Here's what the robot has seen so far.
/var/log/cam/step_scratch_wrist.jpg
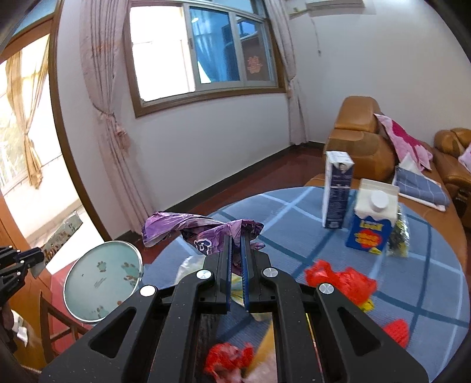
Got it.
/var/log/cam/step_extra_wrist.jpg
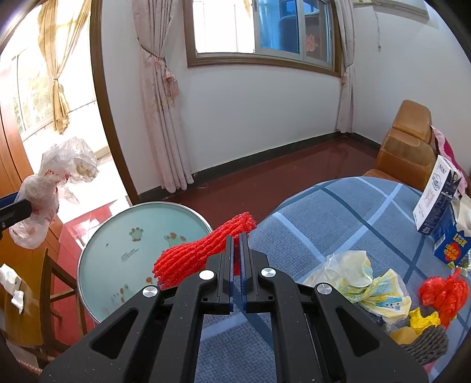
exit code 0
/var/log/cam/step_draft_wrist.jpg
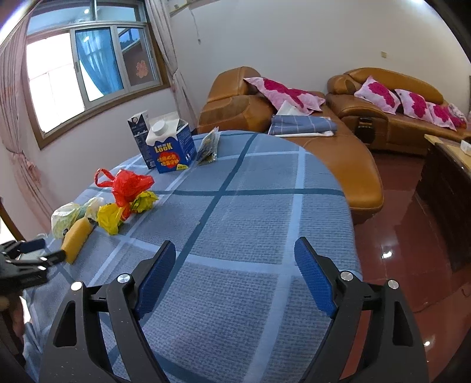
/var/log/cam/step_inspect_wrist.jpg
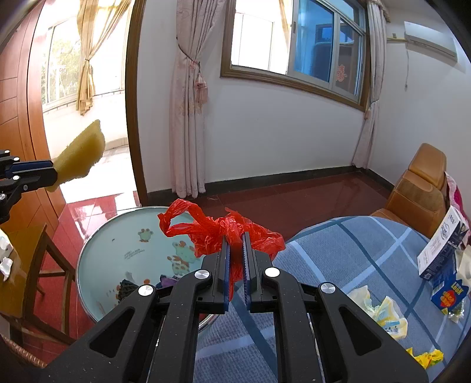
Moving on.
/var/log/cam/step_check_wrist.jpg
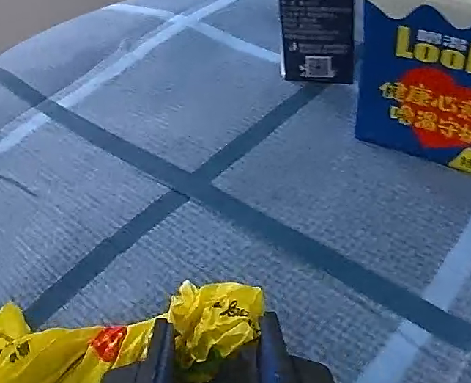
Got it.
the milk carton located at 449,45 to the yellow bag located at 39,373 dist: 0.176 m
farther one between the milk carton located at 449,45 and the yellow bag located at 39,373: the milk carton
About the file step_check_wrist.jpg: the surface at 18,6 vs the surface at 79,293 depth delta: 1.057 m
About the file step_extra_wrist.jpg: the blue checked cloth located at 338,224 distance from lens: 0.223 m
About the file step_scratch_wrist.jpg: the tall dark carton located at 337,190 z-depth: 0.263 m
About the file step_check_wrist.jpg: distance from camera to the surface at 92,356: 0.115 m
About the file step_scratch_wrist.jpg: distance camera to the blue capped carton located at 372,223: 0.213 m
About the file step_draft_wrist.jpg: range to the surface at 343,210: 0.167 m
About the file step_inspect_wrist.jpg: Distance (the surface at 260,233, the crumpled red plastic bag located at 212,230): 0.036 m
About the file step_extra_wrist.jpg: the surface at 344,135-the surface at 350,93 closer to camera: the surface at 350,93
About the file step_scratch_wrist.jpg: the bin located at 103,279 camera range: 0.351 m
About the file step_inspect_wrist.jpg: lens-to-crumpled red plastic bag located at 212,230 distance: 0.119 m
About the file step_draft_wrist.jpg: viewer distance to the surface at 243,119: 1.041 m
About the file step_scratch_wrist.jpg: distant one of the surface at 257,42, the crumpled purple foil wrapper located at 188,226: the surface at 257,42
